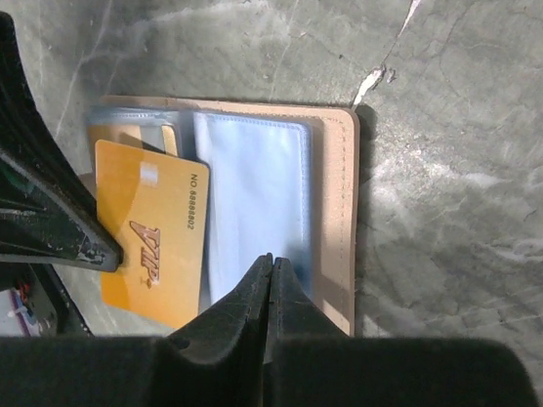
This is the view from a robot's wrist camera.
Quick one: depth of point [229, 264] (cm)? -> The range from the camera to point [229, 264] is 18 cm.
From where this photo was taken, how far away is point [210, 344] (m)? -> Point [210, 344] appears at a camera distance of 0.07 m.
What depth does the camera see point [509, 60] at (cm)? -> Looking through the camera, point [509, 60] is about 9 cm away.
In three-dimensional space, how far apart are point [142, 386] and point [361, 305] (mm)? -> Point [361, 305] lies at a distance from point [142, 386] of about 121 mm.
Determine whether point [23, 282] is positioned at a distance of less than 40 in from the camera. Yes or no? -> Yes.
